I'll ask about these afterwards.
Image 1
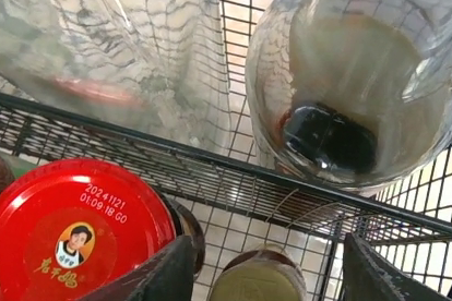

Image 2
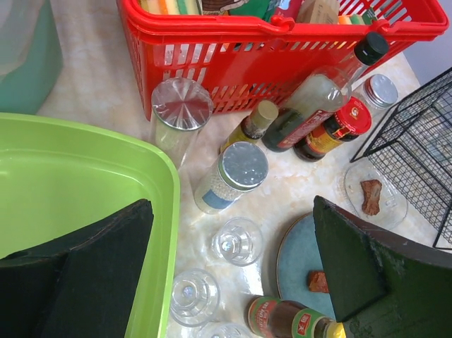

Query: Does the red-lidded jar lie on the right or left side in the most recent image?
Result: right
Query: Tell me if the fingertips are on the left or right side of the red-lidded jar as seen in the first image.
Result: right
